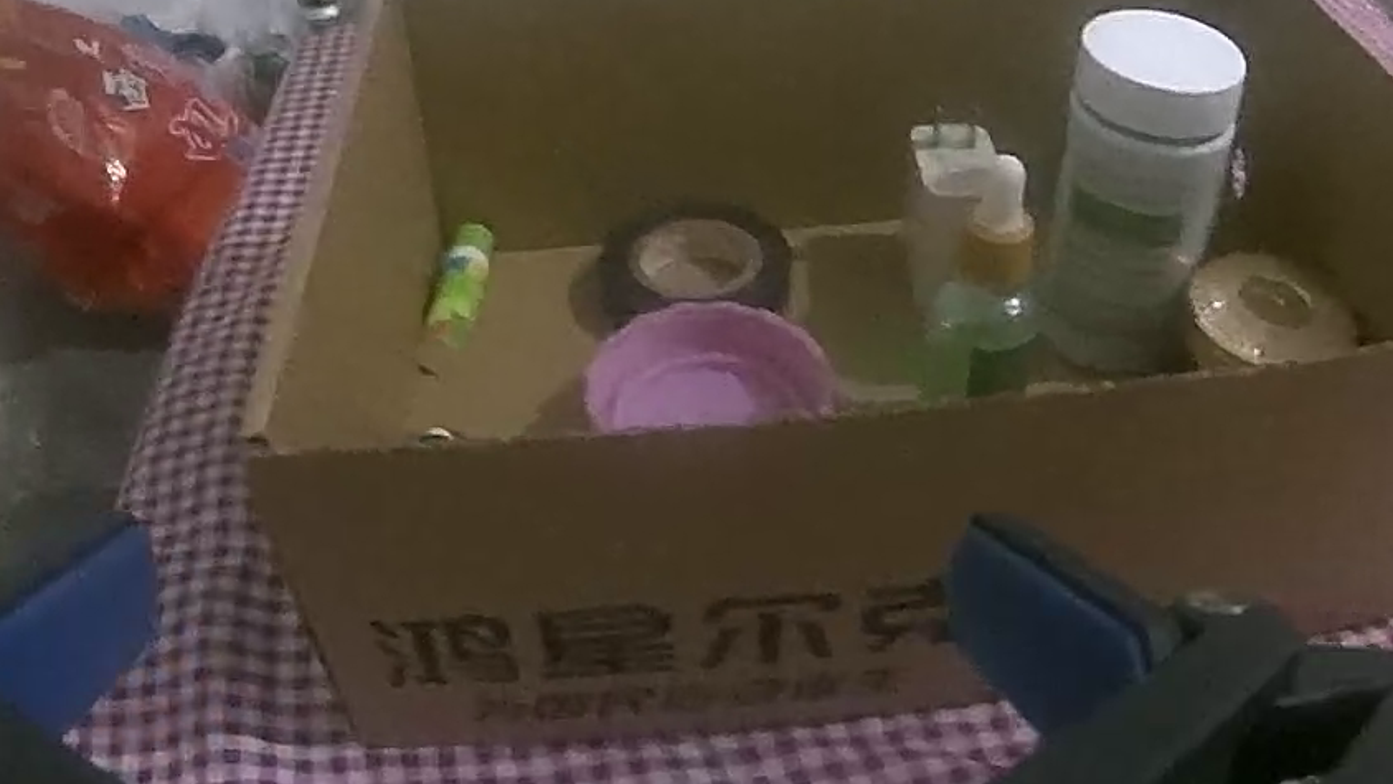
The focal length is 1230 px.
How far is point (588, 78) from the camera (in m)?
0.427
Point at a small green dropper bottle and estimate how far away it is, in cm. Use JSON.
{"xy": [986, 309], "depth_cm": 33.8}
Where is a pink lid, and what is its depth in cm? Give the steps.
Pixel: (705, 387)
Opposite edges: (584, 372), (826, 356)
Size in the image = √((826 − 584)² + (372 − 356)²) = 243 px
True size ≈ 7.9 cm
Distance from the camera = focal length × true size ÷ size in the image = 1230 × 7.9 ÷ 243 = 40.0 cm
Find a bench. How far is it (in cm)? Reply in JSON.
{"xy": [639, 779], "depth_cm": 28.5}
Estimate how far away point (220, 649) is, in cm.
32.9
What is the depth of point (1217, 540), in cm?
25.1
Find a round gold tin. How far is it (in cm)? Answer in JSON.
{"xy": [1266, 312], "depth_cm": 34.9}
